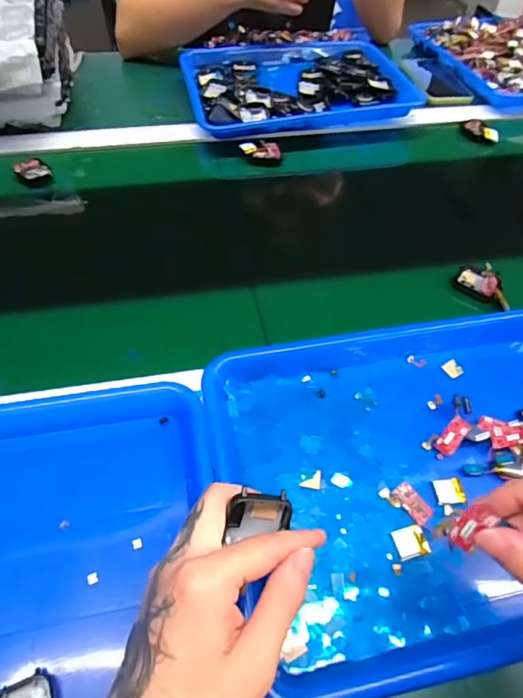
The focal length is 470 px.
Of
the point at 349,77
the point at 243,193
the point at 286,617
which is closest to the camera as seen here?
the point at 286,617

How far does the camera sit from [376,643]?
0.297 m

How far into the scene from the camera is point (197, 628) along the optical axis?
20.8 cm

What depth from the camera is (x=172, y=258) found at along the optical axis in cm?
101.1

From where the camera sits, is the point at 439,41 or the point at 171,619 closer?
the point at 171,619

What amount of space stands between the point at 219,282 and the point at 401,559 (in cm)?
82.6

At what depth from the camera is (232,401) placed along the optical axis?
395mm

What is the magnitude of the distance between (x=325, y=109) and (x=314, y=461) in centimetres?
52.4

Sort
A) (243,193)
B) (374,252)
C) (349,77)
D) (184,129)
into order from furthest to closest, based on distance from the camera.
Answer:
(374,252)
(243,193)
(349,77)
(184,129)

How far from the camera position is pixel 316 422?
0.387 metres

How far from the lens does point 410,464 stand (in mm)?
368

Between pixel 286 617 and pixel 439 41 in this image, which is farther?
pixel 439 41

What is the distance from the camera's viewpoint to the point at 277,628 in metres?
0.227

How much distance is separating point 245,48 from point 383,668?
829 millimetres

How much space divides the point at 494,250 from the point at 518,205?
0.155 m

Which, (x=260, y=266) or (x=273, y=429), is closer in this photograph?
(x=273, y=429)

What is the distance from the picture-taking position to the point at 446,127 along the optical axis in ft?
2.269

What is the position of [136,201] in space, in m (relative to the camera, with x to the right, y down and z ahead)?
(-0.244, -0.289, 0.925)

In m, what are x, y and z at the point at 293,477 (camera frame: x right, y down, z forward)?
(0.024, 0.097, 0.356)

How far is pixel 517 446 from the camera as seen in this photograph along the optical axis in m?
0.375

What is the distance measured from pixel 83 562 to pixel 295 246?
33.40 inches

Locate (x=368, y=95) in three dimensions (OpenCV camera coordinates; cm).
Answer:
(15.7, -37.1, 69.2)

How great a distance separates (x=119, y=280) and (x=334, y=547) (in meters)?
0.784
